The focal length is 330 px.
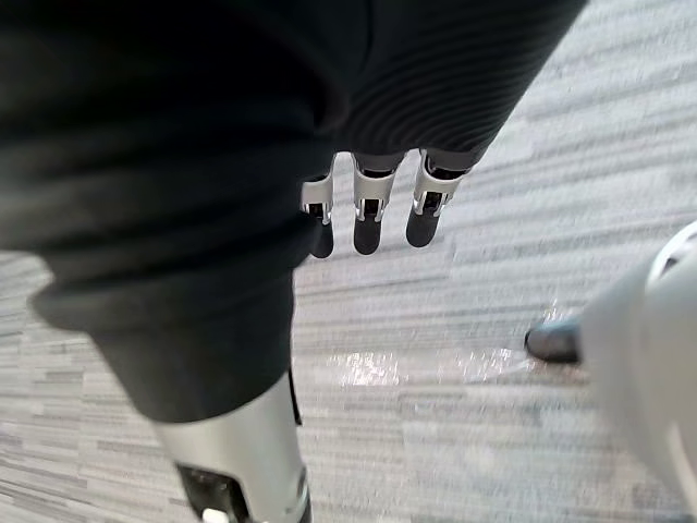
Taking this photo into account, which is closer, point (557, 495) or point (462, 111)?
point (462, 111)

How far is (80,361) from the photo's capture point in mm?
1018

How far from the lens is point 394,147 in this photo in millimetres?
89

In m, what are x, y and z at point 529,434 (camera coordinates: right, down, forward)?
(0.287, 0.239, 0.499)

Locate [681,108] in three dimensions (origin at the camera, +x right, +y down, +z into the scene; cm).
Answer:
(50.8, -25.0, 47.7)

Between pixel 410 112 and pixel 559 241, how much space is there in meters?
0.553

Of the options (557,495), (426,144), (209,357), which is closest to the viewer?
(209,357)

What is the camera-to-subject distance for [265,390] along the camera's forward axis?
0.068 metres

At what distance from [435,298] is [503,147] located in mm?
286

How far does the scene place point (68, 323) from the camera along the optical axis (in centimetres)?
5.3

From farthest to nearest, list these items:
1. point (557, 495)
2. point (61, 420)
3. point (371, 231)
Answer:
point (61, 420), point (557, 495), point (371, 231)

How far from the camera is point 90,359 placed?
996mm

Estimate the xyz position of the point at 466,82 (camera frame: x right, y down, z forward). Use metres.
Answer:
(0.026, -0.039, 0.067)

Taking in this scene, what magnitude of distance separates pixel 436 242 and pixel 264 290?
569 mm

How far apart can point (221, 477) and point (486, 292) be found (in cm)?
55.4

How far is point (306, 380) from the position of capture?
66.8cm

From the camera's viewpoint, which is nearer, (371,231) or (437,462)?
(371,231)

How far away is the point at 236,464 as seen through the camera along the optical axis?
66mm

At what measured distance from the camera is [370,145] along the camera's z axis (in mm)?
86

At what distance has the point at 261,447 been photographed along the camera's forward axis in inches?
2.73

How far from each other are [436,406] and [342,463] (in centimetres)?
21.0

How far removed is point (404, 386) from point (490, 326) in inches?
7.07

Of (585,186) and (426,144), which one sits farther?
(585,186)
